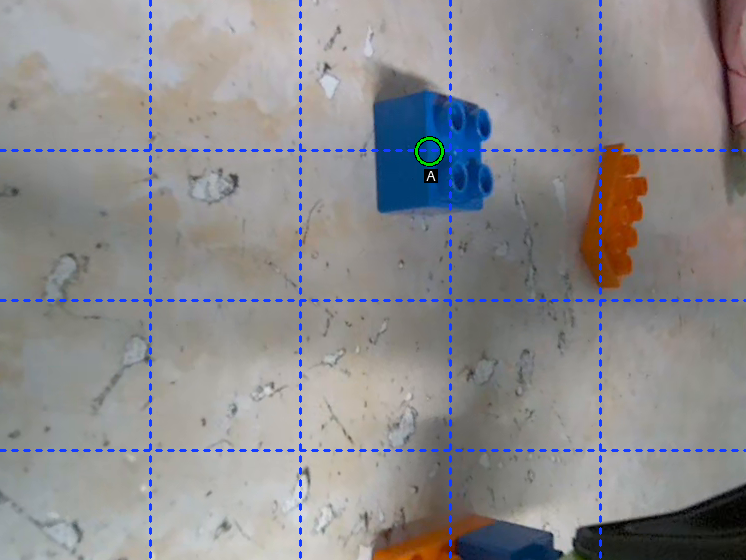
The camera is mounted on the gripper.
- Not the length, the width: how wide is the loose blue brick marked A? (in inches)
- ~1.4 inches.
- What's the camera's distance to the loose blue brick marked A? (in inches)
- ~7.6 inches.
